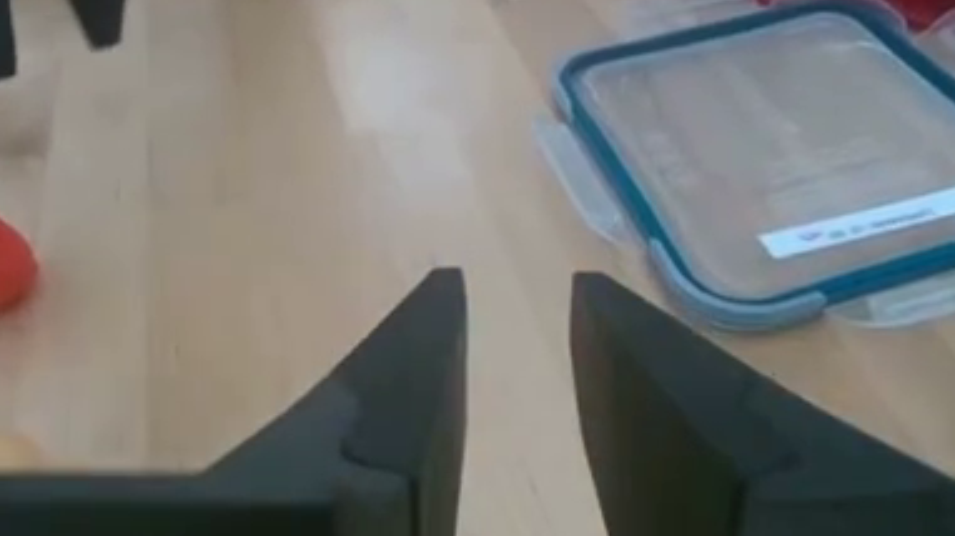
Q: If the lid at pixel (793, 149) slid straight toward the gripper, which way would it move across this image, left or right?
A: Left.
Q: If the gripper's shell got scuffed by the lid, which side, right or left in the camera's view, would the scuff most likely be on?
A: Right.
